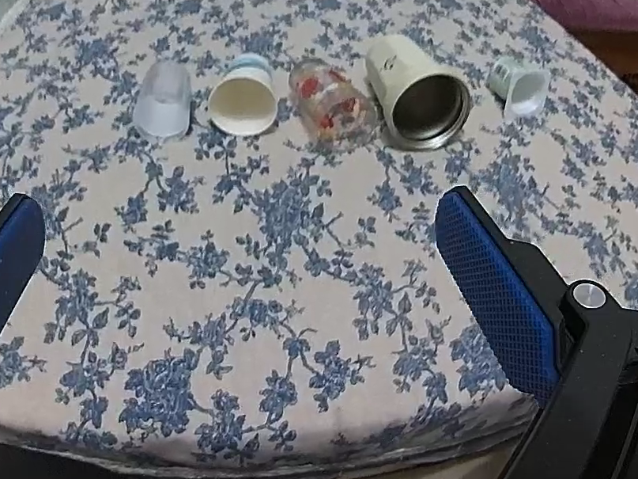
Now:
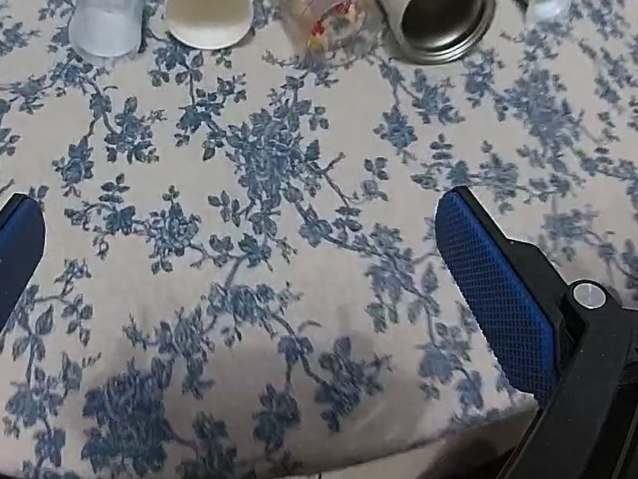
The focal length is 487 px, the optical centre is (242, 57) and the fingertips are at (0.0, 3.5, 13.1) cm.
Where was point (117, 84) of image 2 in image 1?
[168, 156]
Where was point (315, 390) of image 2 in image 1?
[310, 378]
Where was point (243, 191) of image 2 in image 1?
[262, 235]
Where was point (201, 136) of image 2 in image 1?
[233, 196]
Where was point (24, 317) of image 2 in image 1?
[84, 315]
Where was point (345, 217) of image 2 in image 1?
[341, 257]
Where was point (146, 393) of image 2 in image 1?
[177, 374]
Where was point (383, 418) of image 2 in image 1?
[363, 402]
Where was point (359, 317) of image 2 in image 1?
[347, 327]
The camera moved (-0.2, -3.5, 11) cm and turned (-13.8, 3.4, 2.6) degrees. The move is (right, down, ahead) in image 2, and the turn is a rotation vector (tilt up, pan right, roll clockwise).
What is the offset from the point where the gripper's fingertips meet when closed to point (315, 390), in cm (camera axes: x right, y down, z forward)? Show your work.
In image 1: (310, 378)
Lens distortion: significant, but it mostly cancels in the depth
Corrected for the turn = (310, 378) rotated by (13.8, -3.4, -2.6) degrees = (285, 227)
Parallax in y = 227 − 390 = -163 px
Pixels from centre = 227 − 57 = 170 px
Depth = (focal length × move down − pixels from centre × move ahead) ÷ parallax = (487 × (-3.5) − 170 × 11) ÷ (-163) = (-1704.5 − 1870) ÷ (-163) = -3574.5 ÷ (-163) = 21.9 cm
Right of the camera ≈ 4.0 cm
Down from the camera ≈ 18.2 cm
Offset = (right, down, depth) − fingertips = (4.0, 18.2, 21.9) − (0.0, 3.5, 13.1) = (4.0, 14.7, 8.8) cm
Would the fingertips close on that exact spot? no
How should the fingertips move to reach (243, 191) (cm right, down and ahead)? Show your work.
In image 1: (262, 235)
Lens distortion: too large to triangulate
Depth by eye ≈ 31.2 cm
Right of the camera ≈ 0.1 cm
Down from the camera ≈ 8.8 cm
Offset = (right, down, depth) − fingertips = (0.1, 8.8, 31.2) − (0.0, 3.5, 13.1) = (0.1, 5.3, 18.1) cm
Would the fingertips close on that exact spot? no
